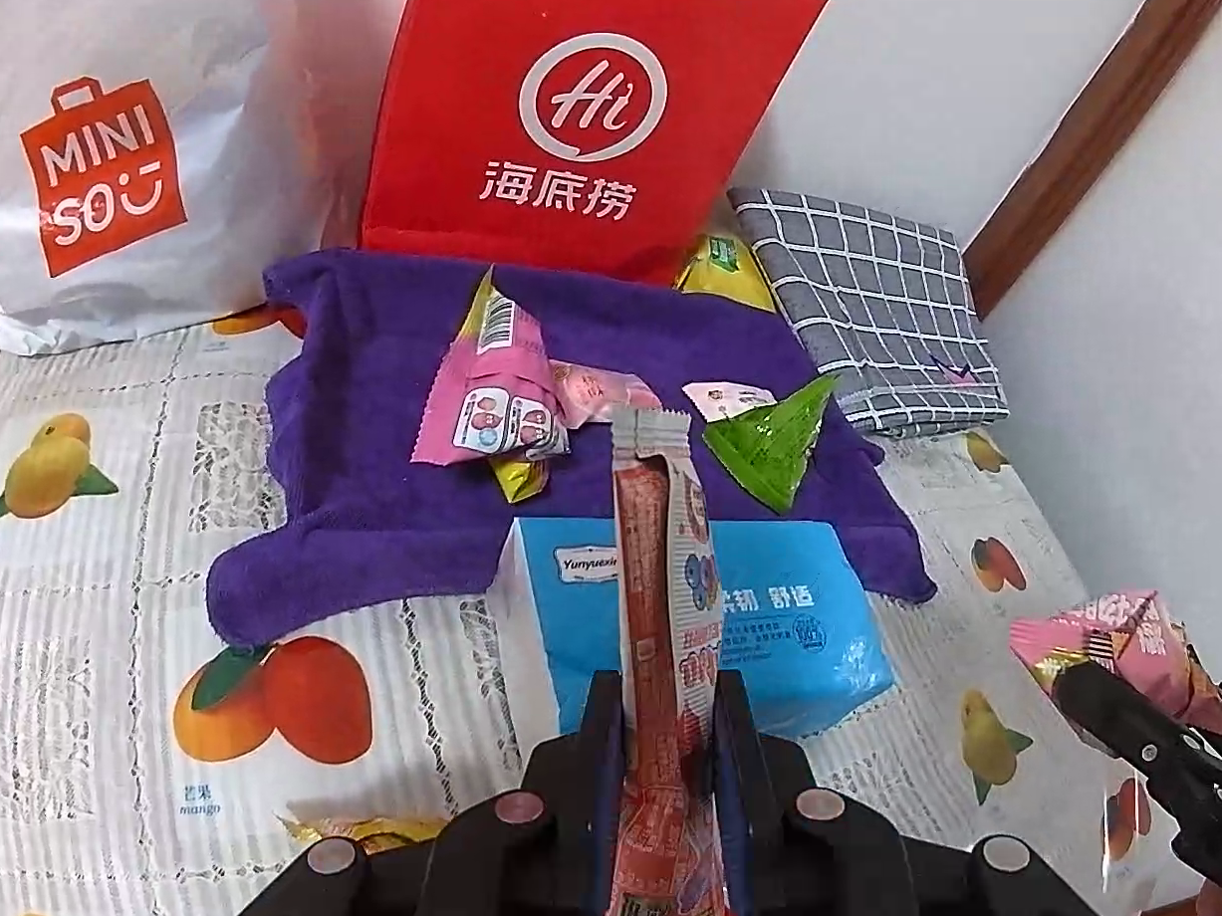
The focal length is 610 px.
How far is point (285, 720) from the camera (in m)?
0.189
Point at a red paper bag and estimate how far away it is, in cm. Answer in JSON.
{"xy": [588, 59], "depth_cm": 25.2}
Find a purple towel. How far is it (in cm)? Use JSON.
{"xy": [377, 527], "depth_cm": 22.4}
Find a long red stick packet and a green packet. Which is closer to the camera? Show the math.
Long red stick packet: pixel (665, 904), depth ≈ 10.2 cm
Green packet: pixel (765, 446), depth ≈ 34.4 cm
Compare the depths: 10.2 < 34.4
Closer: long red stick packet
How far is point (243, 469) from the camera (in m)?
0.235
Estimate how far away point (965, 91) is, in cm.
44.1
